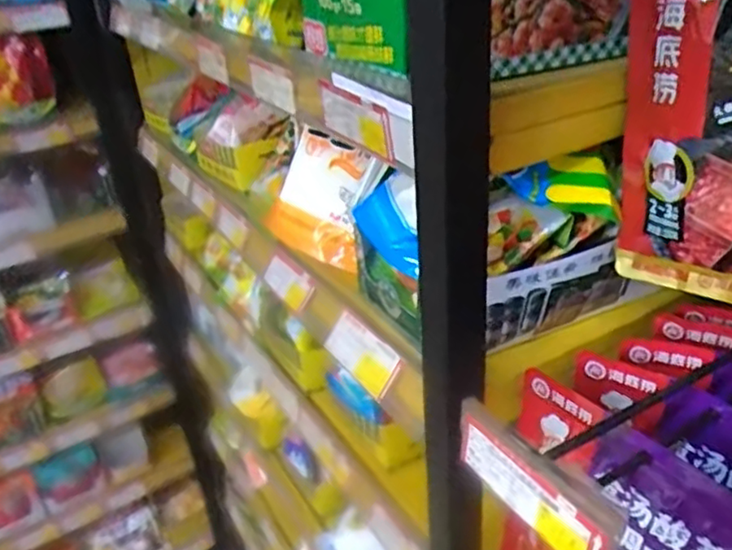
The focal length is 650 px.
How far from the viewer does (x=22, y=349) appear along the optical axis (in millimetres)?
1286

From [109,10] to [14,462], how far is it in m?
0.949

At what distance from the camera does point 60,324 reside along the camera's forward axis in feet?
4.497

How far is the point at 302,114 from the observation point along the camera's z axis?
1.701 feet

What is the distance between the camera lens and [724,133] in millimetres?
358

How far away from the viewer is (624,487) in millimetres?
396

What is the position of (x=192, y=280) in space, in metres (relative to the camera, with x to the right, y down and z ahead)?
(-0.318, 0.010, 1.191)

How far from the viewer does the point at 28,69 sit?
130.3cm

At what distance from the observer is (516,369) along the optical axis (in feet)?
1.525

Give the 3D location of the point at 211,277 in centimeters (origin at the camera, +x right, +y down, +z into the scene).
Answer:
(-24.2, 0.4, 102.2)

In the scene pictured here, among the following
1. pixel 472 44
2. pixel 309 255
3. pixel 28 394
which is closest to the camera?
pixel 472 44

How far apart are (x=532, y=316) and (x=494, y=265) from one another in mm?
49

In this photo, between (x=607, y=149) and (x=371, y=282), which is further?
(x=371, y=282)

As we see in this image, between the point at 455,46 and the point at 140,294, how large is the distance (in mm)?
1296

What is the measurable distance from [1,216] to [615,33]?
1328 millimetres

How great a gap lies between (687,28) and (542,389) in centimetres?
23.5

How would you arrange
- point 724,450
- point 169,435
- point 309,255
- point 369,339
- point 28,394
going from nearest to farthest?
1. point 724,450
2. point 369,339
3. point 309,255
4. point 28,394
5. point 169,435

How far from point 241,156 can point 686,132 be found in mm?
547

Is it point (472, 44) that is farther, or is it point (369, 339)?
point (369, 339)

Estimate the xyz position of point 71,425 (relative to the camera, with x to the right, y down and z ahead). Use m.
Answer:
(-0.657, 0.335, 1.455)

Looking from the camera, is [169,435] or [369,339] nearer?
[369,339]

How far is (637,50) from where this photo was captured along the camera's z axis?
1.272 feet

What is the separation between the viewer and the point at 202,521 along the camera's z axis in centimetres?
173.5
